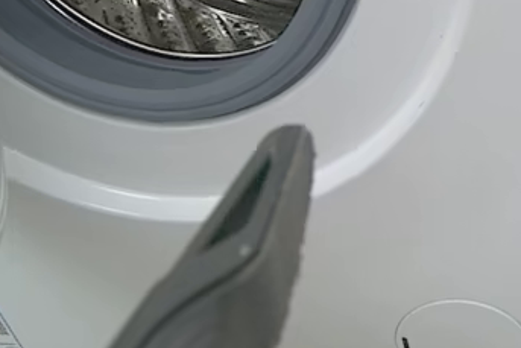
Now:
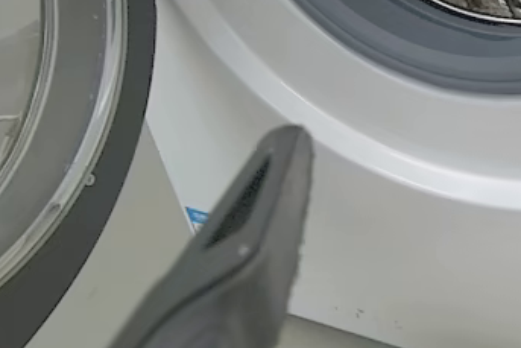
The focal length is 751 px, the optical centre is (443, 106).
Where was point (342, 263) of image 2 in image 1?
[101, 311]
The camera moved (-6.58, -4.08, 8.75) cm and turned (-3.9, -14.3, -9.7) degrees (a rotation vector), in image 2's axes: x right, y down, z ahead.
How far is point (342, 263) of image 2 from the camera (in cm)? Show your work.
Match in image 1: (101, 311)
Lens distortion: small
Without the rotation = (101, 311) rotated by (3.9, 14.3, 9.7) degrees = (288, 203)
Parallax in y = 203 - 263 = -60 px
Pixels from centre = 203 - 106 = 97 px
Depth = (focal length * move down - pixels from centre * move ahead) / parallax = (751 * (-4.08) - 97 * 8.75) / (-60) = (-3064.08 - 848.75) / (-60) = -3912.83 / (-60) = 65.2 cm
